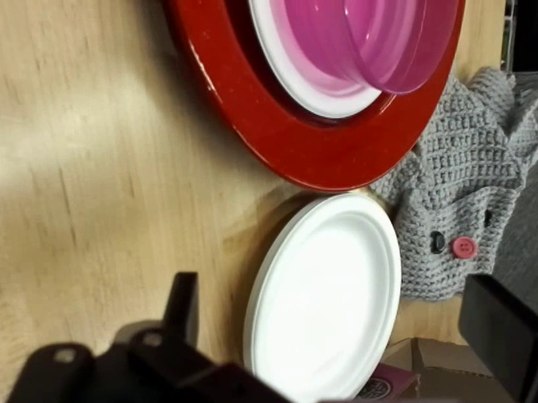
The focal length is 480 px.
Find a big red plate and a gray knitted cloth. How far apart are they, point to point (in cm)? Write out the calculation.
Big red plate: pixel (308, 154), depth: about 25.6 cm
Gray knitted cloth: pixel (466, 164), depth: about 37.3 cm
Gap across the image: about 13.9 cm
Depth gap = 37.3 - 25.6 = 11.7 cm
Straight-line distance = sqrt(gap across the image^2 + depth gap^2) = sqrt(13.9^2 + 11.7^2) = 18.2 cm
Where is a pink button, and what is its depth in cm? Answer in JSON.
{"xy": [464, 247], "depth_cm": 37.4}
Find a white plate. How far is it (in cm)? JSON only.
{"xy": [323, 308], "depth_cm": 32.2}
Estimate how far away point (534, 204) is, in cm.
270.5
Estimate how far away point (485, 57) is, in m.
0.406
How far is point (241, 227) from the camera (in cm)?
26.7
